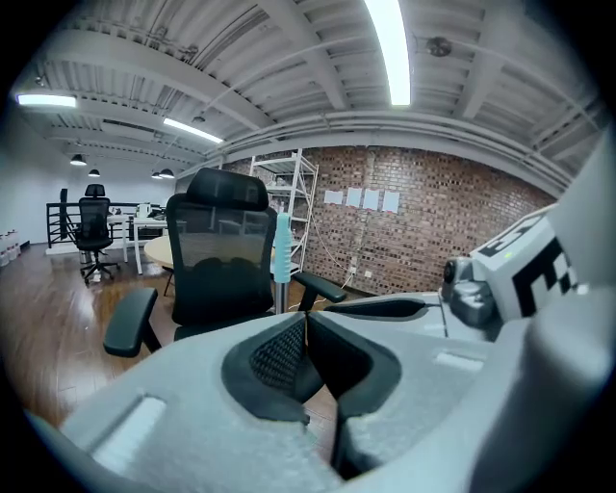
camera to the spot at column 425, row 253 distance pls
That's 69.1 inches.

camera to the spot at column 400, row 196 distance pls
That's 73.4 inches.

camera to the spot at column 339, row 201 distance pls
That's 90.6 inches.

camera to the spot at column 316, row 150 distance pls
That's 95.4 inches.

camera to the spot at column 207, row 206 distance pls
That's 21.3 inches.

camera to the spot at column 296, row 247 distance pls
That's 93.8 inches.

